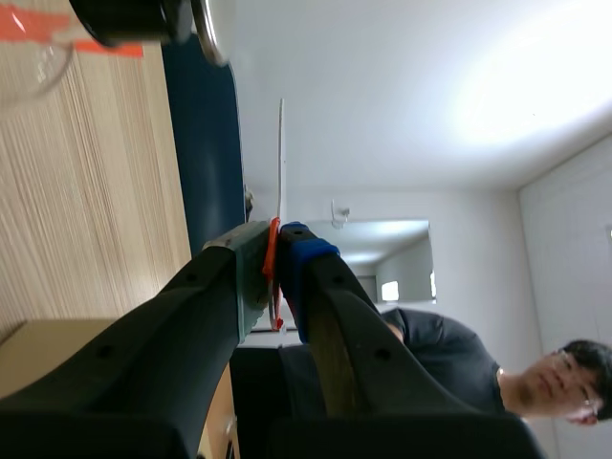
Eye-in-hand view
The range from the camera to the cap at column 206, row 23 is 0.10 m.
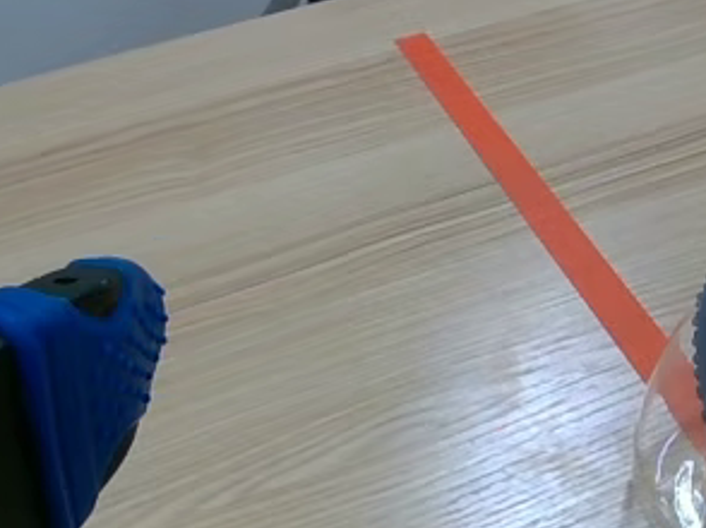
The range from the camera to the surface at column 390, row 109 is 0.49 m.
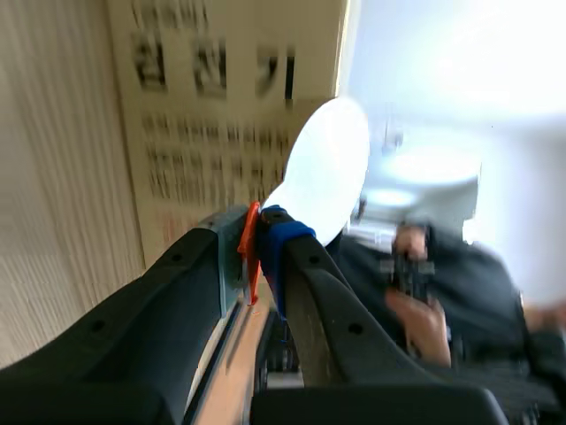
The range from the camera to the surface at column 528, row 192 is 2.43 m.
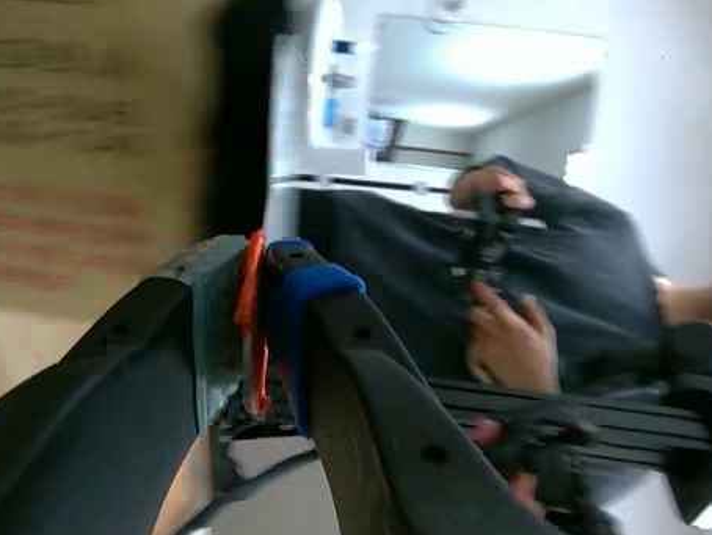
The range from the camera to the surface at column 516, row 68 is 2.74 m.
